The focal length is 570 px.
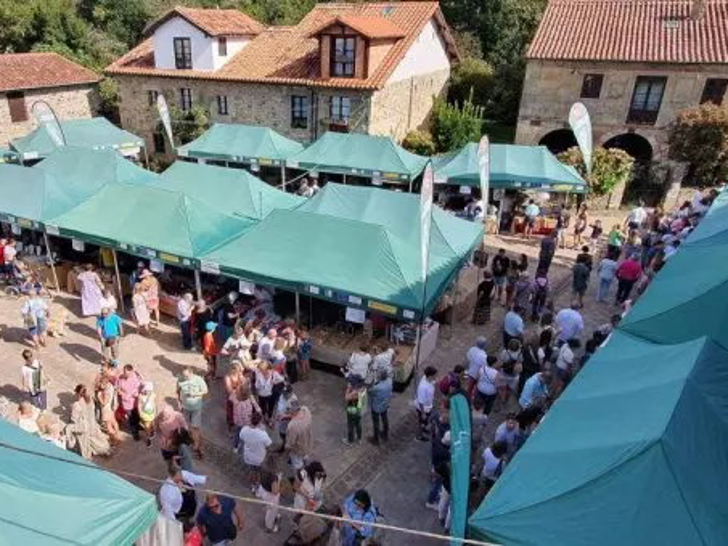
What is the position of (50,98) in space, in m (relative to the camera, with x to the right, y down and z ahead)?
(-13.92, -7.74, 24.11)

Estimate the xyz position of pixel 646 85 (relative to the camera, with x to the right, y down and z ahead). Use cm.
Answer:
(1034, -689, 2185)

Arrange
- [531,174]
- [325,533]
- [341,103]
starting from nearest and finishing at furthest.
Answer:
[325,533], [531,174], [341,103]

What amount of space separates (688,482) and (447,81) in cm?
2479

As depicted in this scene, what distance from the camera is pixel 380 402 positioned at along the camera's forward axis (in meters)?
7.97

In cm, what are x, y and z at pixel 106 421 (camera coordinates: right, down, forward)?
(-365, 211, 776)

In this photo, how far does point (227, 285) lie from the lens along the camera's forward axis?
462 inches

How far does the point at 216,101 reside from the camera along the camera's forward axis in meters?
22.6

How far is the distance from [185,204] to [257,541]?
668 cm

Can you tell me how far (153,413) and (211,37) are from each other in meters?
18.1

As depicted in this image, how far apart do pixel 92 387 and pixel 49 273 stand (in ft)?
15.0

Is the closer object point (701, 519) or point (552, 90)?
point (701, 519)

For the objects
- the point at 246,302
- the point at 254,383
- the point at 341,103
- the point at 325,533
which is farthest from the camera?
the point at 341,103

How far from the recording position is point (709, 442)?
18.8 ft

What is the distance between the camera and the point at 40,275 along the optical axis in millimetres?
12542

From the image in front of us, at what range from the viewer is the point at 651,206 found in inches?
777

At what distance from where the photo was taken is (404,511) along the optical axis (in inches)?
287

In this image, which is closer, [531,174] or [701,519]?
[701,519]

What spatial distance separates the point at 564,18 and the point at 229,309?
2042 centimetres

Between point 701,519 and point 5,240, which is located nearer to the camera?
point 701,519

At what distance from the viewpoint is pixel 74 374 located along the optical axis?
9.58 metres

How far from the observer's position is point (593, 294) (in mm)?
13388

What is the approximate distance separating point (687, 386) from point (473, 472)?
2.59m
